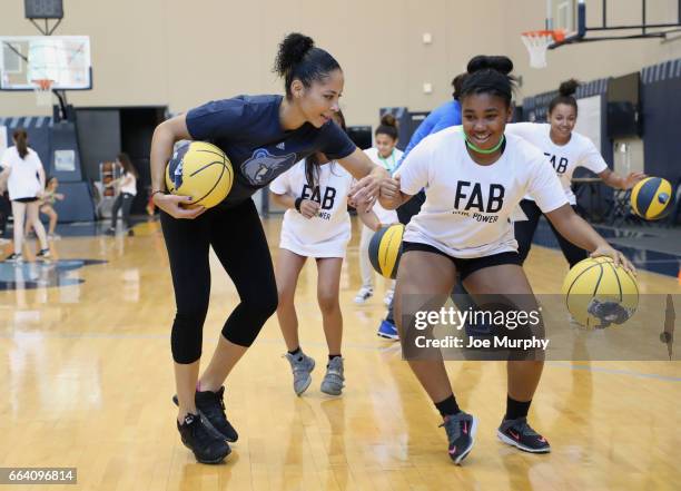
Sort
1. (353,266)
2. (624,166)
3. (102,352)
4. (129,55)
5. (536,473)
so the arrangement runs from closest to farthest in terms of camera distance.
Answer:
(536,473) → (102,352) → (353,266) → (624,166) → (129,55)

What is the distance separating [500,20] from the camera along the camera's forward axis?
80.9 feet

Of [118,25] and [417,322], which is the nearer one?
[417,322]

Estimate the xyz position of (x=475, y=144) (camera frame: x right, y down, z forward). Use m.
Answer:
(0.59, -0.44, 4.05)

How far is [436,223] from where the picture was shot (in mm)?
4234

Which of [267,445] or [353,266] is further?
[353,266]

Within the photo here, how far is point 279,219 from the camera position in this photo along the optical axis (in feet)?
73.9

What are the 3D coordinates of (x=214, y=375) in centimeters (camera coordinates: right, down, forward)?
(-59, 61, 438)

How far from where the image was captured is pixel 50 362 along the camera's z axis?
20.8 ft

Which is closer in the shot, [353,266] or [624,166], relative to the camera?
[353,266]

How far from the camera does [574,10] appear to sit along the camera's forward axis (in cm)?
1859

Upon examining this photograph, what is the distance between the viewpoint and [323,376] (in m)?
5.86

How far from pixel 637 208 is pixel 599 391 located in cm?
210

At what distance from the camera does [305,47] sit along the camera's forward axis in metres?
4.03

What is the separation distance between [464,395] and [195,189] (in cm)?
227

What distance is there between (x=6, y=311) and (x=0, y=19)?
1747cm

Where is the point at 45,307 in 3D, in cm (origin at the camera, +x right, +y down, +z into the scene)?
(-284, 60, 896)

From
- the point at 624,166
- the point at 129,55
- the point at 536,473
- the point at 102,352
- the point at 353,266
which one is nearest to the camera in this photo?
the point at 536,473

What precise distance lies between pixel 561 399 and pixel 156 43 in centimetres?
2093

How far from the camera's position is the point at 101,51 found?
79.0ft

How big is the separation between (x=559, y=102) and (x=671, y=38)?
33.5ft

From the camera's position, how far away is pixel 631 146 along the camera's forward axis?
1788 centimetres

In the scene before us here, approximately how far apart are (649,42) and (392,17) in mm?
9099
